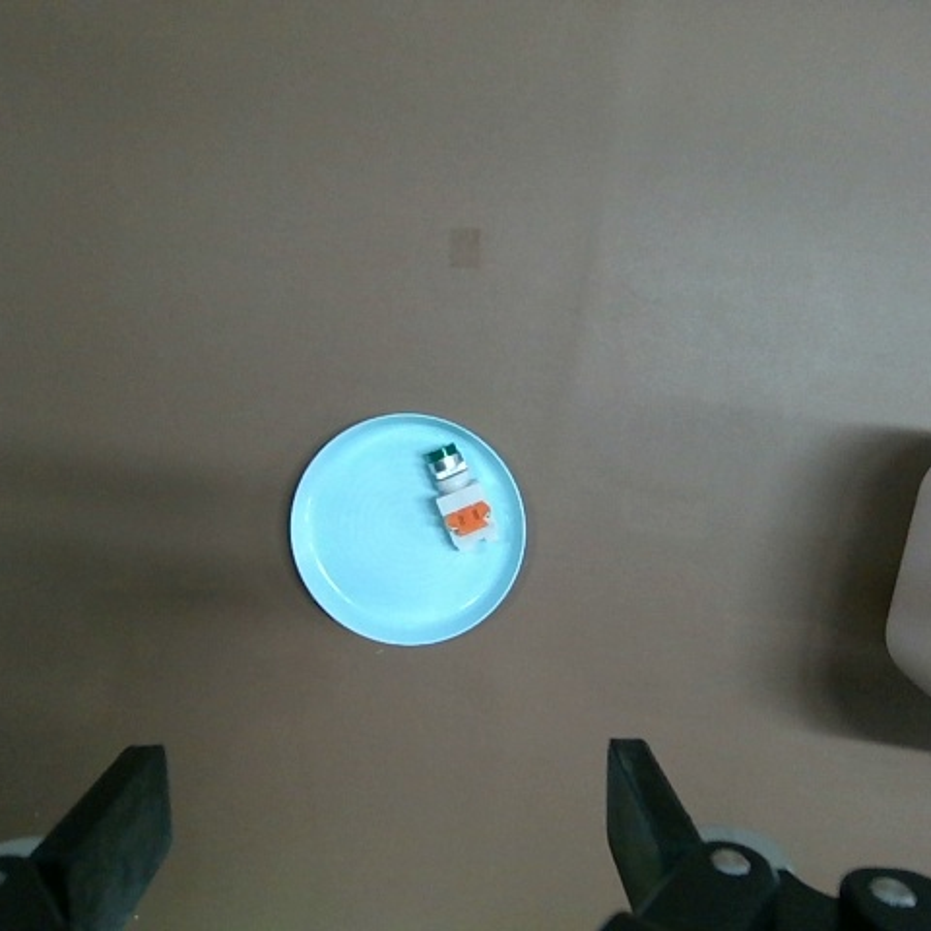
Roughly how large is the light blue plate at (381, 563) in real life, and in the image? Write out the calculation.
Actual size ≈ 18.4 cm
Edges: (291, 529), (524, 529)
Size in the image = 524 − 291 = 233 px
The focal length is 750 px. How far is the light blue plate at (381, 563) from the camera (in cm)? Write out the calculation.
Depth = focal length × actual size / size in the image = 750 × 18.4 / 233 = 59.2 cm
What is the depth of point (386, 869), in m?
0.641
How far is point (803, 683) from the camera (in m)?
0.608
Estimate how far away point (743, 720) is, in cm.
61.4
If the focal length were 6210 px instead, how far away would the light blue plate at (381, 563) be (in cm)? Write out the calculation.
Depth = focal length × actual size / size in the image = 6210 × 18.4 / 233 = 490.4 cm
